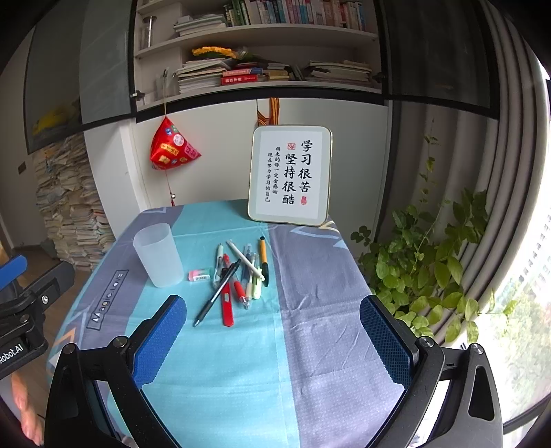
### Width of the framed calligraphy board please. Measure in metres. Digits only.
0.190

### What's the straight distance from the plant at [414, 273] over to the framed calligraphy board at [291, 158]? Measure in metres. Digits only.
0.471

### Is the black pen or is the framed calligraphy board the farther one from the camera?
framed calligraphy board

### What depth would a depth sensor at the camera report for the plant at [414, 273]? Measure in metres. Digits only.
0.517

